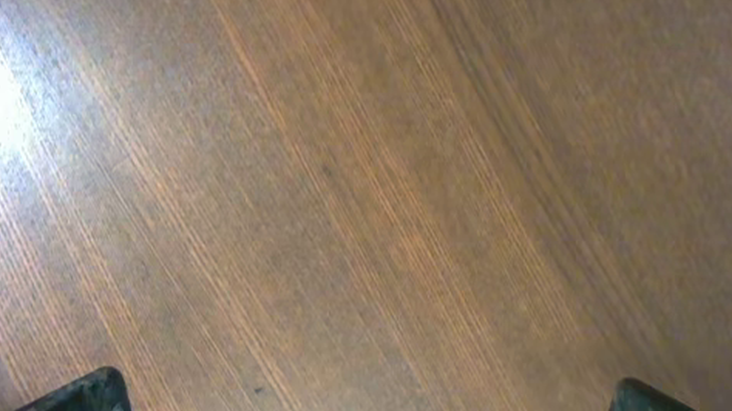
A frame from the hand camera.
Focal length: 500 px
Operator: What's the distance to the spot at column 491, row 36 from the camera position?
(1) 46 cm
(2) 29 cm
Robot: 2
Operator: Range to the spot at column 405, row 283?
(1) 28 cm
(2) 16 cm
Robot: 1
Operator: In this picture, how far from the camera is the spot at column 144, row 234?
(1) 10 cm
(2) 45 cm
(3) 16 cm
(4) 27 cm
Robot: 4
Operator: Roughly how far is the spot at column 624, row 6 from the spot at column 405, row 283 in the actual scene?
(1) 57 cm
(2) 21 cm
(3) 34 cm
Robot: 2
